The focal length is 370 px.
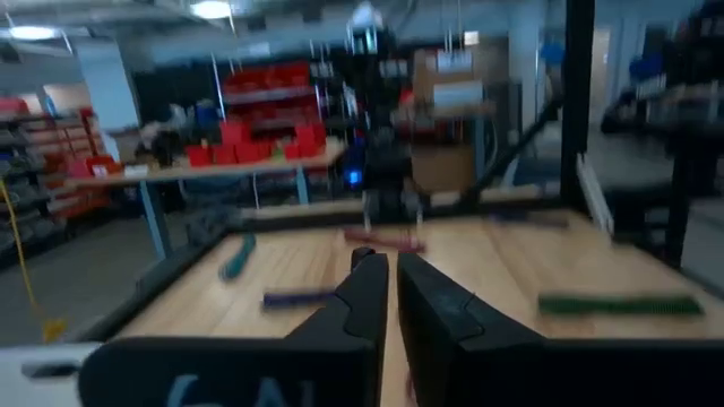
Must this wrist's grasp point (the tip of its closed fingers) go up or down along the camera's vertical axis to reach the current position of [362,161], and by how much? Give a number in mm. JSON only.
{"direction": "up", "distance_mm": 112}

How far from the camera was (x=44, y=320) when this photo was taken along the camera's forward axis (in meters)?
2.20

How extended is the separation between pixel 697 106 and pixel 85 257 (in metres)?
4.04

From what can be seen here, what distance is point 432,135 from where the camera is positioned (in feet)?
8.27

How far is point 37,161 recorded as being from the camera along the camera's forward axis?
3721 millimetres

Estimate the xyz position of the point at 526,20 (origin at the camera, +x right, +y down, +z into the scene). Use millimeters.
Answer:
(1563, -1801, 3506)

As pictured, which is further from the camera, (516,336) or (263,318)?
(263,318)

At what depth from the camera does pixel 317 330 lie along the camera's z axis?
0.201ft

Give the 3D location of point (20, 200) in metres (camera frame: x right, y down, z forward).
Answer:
(-3.356, -0.064, 3.538)

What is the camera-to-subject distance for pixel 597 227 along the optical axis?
645 millimetres

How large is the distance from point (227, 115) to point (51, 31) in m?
2.00

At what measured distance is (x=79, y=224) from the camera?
400.3cm

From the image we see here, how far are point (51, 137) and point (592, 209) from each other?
5001 millimetres

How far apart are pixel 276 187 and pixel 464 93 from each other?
8.978 ft

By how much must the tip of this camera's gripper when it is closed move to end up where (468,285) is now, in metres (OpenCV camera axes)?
(0.133, 0.089, 0.394)

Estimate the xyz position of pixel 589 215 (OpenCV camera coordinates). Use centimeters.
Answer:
(43.0, 1.6, 69.4)

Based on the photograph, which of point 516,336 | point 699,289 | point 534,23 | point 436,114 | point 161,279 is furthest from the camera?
point 534,23

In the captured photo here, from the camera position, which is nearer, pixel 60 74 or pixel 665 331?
pixel 665 331

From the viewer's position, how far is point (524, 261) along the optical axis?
552 millimetres

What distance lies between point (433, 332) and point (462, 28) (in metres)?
4.02

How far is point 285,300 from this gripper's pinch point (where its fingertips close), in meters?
0.42

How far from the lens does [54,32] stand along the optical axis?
3.97 m

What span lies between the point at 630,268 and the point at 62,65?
17.829ft

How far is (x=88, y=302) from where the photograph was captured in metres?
2.38

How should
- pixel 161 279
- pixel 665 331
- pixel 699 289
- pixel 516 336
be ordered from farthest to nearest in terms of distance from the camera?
pixel 161 279, pixel 699 289, pixel 665 331, pixel 516 336

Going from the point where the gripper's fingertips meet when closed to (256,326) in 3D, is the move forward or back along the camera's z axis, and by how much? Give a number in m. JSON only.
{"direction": "forward", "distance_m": 0.349}

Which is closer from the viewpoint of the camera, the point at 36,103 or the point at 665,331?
the point at 665,331
